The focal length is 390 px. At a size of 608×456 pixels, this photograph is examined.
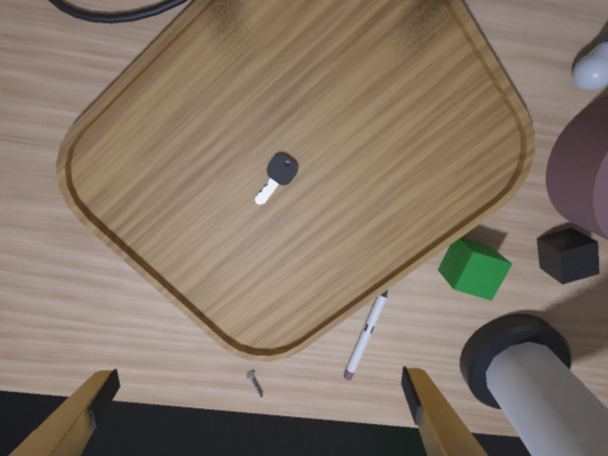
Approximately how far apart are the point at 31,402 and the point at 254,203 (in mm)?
1767

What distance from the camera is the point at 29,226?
0.943 ft

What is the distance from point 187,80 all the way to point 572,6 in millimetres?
255

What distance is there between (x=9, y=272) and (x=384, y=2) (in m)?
0.336

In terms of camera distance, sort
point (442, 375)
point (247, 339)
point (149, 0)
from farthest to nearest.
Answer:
1. point (442, 375)
2. point (247, 339)
3. point (149, 0)

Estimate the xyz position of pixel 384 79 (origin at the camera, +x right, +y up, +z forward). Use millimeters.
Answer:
(54, 100, 259)

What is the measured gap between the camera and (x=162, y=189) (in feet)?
0.914

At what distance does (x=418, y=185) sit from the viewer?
11.25 inches

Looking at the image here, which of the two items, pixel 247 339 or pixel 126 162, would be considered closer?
pixel 126 162

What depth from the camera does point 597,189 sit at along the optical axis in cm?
24.5

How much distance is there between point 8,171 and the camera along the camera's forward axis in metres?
0.272

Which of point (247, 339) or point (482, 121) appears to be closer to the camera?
point (482, 121)

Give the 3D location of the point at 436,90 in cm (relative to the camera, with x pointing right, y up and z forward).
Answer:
(9.0, 9.4, 26.2)

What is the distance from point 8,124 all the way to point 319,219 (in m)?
0.224

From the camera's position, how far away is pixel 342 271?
308 mm

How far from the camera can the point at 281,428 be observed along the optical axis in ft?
5.329

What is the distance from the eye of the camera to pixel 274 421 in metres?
1.610
